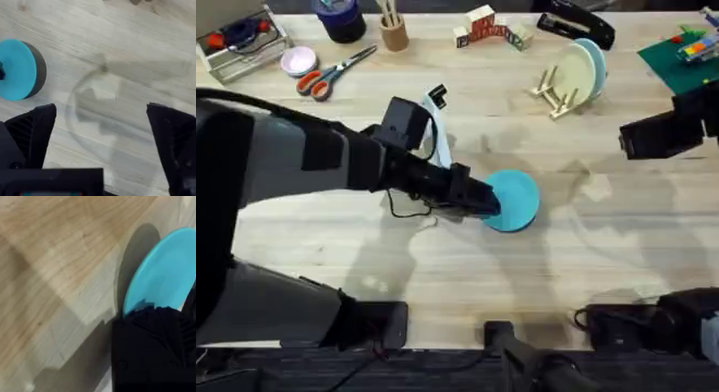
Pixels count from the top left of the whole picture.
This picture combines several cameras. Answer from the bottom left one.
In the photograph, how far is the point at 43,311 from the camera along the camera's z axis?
0.106m

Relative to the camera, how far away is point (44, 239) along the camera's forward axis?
3.90 inches

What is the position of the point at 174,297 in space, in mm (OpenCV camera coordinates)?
(79, 4, 206)

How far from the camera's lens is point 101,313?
0.152 metres

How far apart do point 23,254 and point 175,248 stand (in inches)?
5.20

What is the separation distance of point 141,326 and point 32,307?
8.8 centimetres

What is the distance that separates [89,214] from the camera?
123 mm

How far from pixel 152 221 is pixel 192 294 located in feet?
0.915

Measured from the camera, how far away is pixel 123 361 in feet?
0.417

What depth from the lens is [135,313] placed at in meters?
0.174

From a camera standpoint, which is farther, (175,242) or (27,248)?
(175,242)

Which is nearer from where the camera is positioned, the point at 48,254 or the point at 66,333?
the point at 48,254

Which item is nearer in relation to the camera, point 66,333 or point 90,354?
point 66,333

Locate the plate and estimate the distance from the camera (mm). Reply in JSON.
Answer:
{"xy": [165, 266], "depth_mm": 180}

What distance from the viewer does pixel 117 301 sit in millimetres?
162

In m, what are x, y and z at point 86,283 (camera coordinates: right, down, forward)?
(-0.007, -0.007, 0.132)

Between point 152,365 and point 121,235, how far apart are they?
0.316 ft

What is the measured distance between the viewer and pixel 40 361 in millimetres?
111
